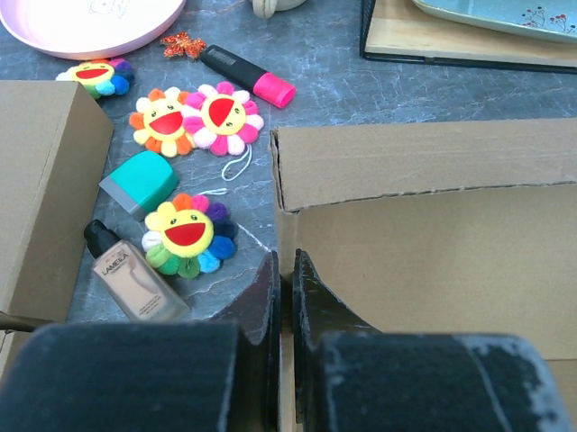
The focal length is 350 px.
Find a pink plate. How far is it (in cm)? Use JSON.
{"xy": [67, 29], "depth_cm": 37.5}
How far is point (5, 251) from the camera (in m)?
0.221
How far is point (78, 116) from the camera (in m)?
0.274
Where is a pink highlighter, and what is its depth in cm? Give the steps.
Position in the image: (251, 76)
Endpoints: (241, 86), (253, 64)
Span in pixels = sqrt((253 - 241)^2 + (86 - 64)^2) = 25 px
Real span ≈ 2.5 cm
Depth = focal length * real span / span in pixels = 350 * 2.5 / 25 = 35.0 cm
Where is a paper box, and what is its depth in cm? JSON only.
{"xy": [55, 128], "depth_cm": 25.7}
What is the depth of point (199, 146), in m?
0.311
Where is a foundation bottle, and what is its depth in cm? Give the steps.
Position in the image: (139, 290)
Endpoints: (110, 292), (145, 261)
Span in pixels = sqrt((145 - 110)^2 + (292 - 261)^2) = 47 px
Real span ≈ 3.1 cm
Depth = focal length * real span / span in pixels = 350 * 3.1 / 47 = 23.1 cm
